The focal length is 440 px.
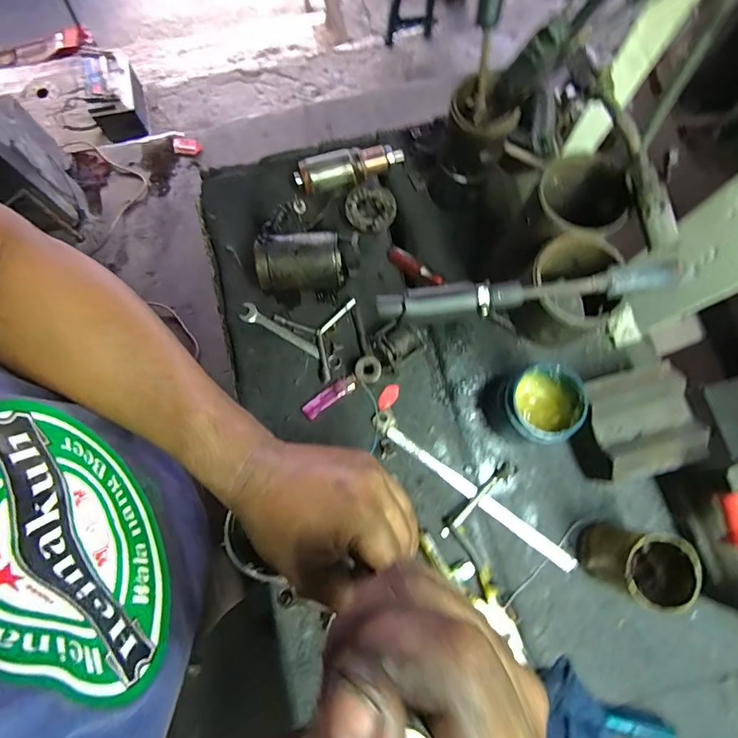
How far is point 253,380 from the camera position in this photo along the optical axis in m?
0.62

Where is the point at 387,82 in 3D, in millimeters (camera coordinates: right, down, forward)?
(79, -1196, 1832)

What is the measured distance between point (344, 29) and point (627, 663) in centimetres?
266.8

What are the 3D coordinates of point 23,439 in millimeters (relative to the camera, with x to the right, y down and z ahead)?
(-191, 39, 244)

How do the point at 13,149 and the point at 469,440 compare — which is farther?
the point at 13,149

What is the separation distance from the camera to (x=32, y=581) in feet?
0.72

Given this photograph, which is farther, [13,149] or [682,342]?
[13,149]

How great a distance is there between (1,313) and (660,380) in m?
0.62

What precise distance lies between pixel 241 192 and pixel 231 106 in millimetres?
1657

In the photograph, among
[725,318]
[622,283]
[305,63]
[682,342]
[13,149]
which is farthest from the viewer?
[305,63]

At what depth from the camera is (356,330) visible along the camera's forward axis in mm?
623

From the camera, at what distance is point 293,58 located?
215.9 centimetres

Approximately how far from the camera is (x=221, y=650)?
2.000 feet

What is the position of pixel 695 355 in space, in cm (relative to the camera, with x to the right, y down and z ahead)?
(112.6, -4.8, 151.4)

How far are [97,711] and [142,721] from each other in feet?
0.12

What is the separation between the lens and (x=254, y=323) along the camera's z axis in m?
0.63

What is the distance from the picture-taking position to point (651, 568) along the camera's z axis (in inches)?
19.87

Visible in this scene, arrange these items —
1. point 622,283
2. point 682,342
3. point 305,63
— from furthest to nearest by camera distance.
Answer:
point 305,63 > point 682,342 > point 622,283

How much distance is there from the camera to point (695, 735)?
51.9 cm

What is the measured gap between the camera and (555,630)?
21.20 inches

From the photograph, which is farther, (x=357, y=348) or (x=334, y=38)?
(x=334, y=38)

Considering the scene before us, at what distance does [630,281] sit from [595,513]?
1.063 ft

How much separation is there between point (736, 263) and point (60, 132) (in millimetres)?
2348
